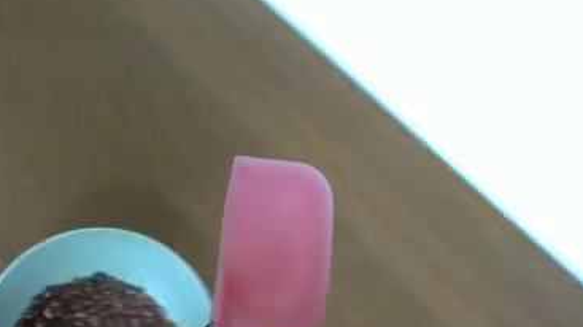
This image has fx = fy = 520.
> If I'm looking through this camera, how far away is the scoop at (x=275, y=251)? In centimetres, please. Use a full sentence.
Measured from the camera, the scoop at (x=275, y=251) is 9.8 centimetres away.
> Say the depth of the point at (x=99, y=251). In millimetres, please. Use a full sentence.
From where the picture was taken, the point at (x=99, y=251) is about 286 millimetres away.
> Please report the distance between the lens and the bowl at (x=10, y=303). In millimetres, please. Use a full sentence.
Looking through the camera, the bowl at (x=10, y=303) is about 251 millimetres away.
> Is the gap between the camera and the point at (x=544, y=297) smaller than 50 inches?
yep
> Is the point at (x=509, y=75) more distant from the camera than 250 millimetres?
yep
